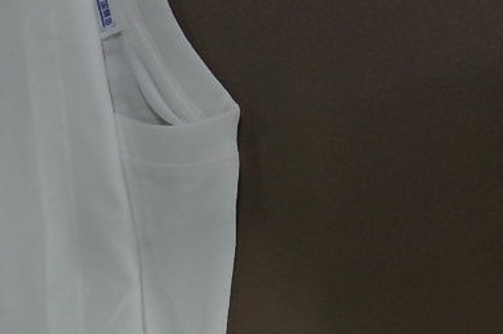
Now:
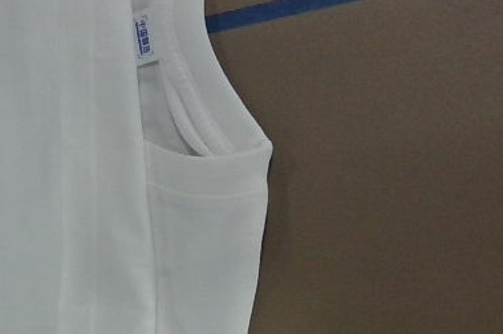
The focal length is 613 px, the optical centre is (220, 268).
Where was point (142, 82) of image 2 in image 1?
[108, 55]
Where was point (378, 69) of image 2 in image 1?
[339, 21]
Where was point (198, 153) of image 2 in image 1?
[168, 122]
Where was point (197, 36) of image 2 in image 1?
[156, 3]
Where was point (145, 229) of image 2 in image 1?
[122, 202]
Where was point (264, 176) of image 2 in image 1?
[234, 140]
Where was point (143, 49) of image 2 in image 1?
[106, 21]
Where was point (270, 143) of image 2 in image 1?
[237, 106]
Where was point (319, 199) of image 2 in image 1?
[289, 158]
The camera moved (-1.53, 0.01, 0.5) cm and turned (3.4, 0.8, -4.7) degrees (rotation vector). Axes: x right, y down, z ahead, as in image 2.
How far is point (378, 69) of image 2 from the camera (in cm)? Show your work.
Same point in image 1: (339, 21)
Lens distortion: small
Without the rotation = (339, 21) rotated by (-3.4, -0.8, 4.7) degrees = (346, 73)
Parallax in x = 346 - 378 = -32 px
Pixels from centre = 346 - 220 = 126 px
Depth = (focal length × move right - pixels from centre × move ahead) / parallax = (613 × (-1.53) - 126 × 0.5) / (-32) = (-937.89 - 63) / (-32) = -1000.89 / (-32) = 31.3 cm
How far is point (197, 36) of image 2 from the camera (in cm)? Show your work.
Same point in image 1: (156, 3)
Lens distortion: small
Without the rotation = (156, 3) rotated by (-3.4, -0.8, 4.7) degrees = (169, 40)
Parallax in x = 169 - 197 = -28 px
Pixels from centre = 169 - 220 = -51 px
Depth = (focal length × move right - pixels from centre × move ahead) / parallax = (613 × (-1.53) - (-51) × 0.5) / (-28) = (-937.89 - (-25.5)) / (-28) = -912.39 / (-28) = 32.6 cm
